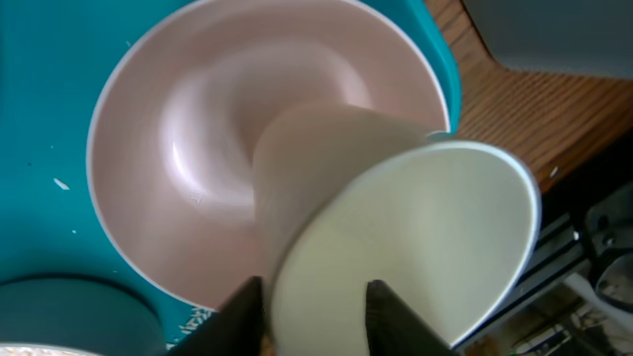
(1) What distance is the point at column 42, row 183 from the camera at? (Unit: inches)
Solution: 5.3 in
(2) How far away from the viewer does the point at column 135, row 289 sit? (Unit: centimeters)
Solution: 16.7 cm
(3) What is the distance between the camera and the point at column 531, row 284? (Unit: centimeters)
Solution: 21.8 cm
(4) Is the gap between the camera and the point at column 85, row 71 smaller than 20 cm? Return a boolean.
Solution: True
